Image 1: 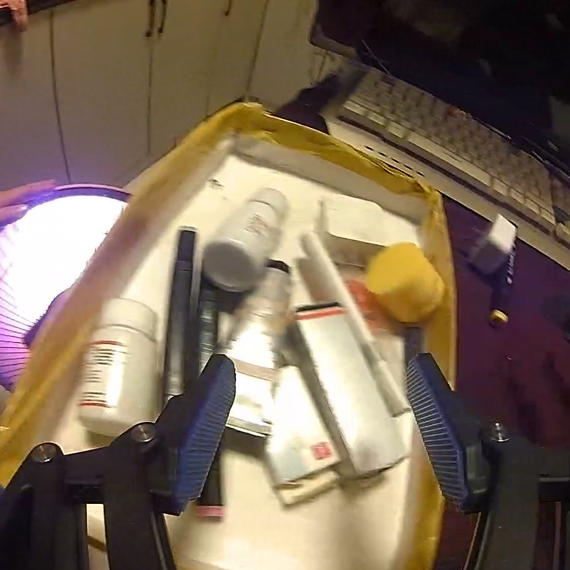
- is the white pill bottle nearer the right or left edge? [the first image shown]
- left
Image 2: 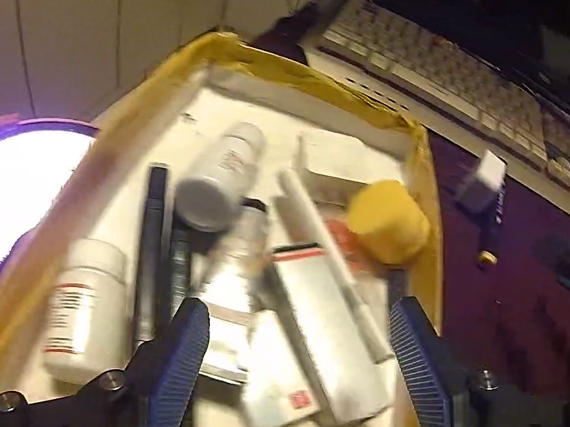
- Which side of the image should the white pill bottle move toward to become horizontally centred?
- right
